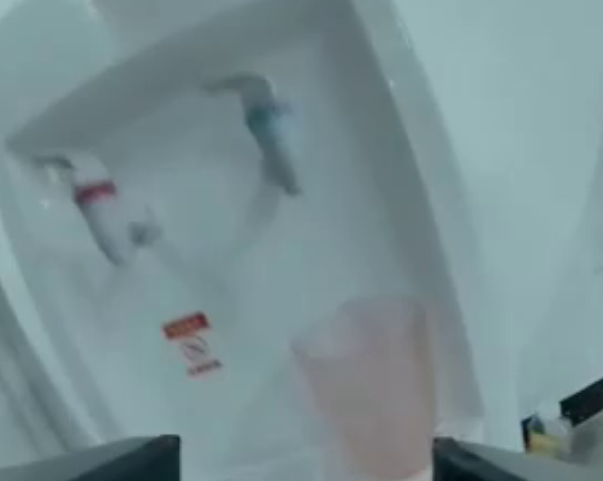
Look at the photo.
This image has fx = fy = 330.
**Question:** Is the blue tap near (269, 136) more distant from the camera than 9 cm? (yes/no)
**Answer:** yes

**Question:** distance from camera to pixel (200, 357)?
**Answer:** 22.5 cm

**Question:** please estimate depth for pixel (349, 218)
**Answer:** 20.4 cm

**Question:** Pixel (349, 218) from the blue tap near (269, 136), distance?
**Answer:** 6.9 cm

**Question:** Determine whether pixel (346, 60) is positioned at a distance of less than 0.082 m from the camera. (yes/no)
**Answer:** no

